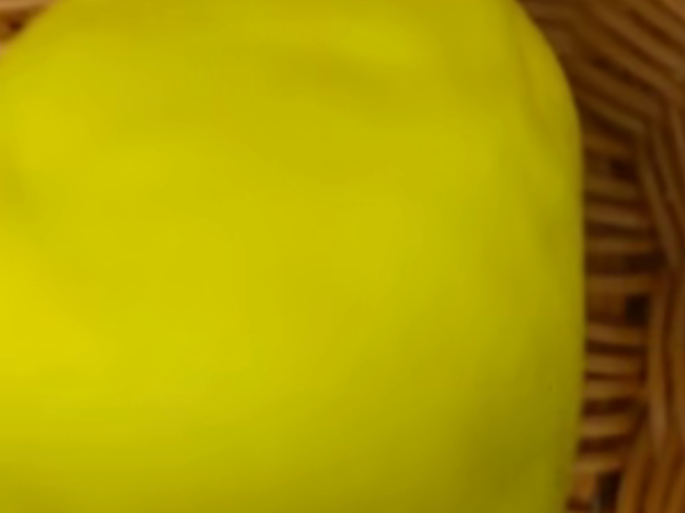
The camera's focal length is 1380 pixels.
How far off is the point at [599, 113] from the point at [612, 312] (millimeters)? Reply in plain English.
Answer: Just about 29 millimetres.
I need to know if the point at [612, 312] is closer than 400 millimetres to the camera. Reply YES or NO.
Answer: YES.
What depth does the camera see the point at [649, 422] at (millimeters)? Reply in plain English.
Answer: The depth is 199 millimetres.
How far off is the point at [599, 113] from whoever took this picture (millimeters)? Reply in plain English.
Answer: Maybe 198 millimetres.
